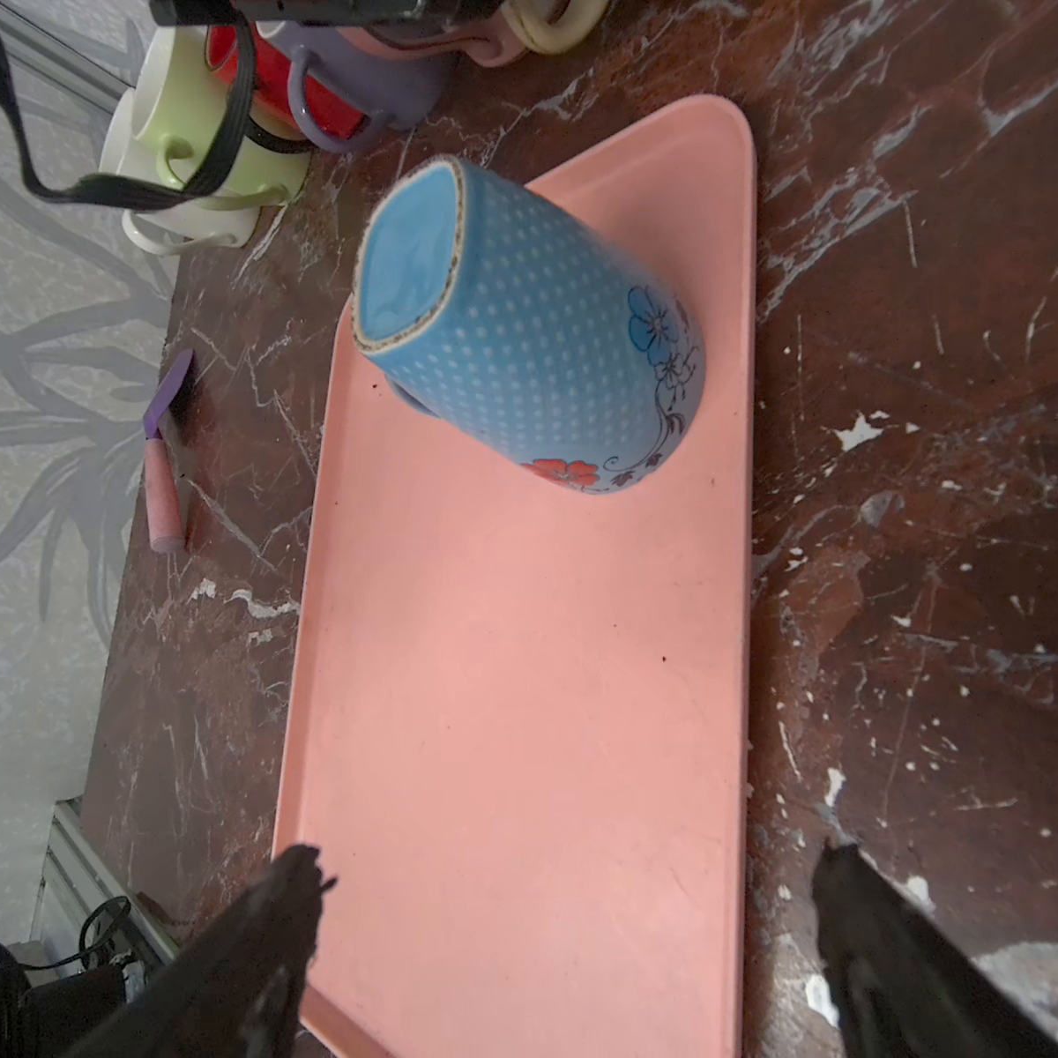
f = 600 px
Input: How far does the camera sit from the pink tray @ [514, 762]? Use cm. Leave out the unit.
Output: 24.8
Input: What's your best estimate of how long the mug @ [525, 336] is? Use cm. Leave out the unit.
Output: 11.9
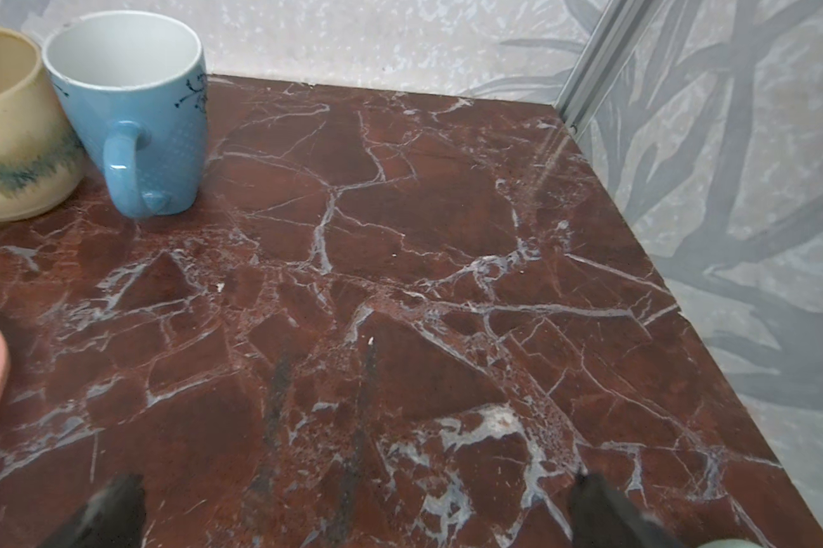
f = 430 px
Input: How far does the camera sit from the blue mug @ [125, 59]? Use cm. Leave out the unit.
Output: 27.6
